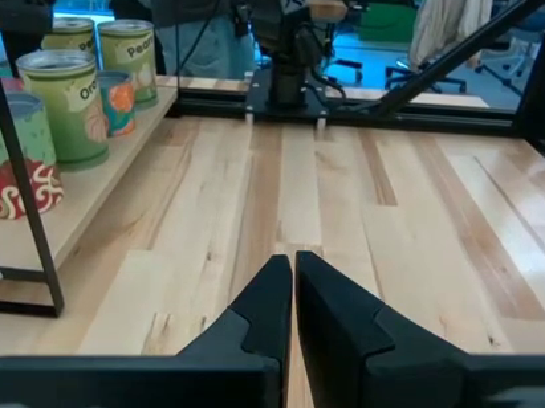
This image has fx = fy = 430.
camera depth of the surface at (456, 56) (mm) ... 605
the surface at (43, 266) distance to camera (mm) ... 290
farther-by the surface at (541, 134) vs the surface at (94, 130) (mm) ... 249
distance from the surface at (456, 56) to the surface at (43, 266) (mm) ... 578
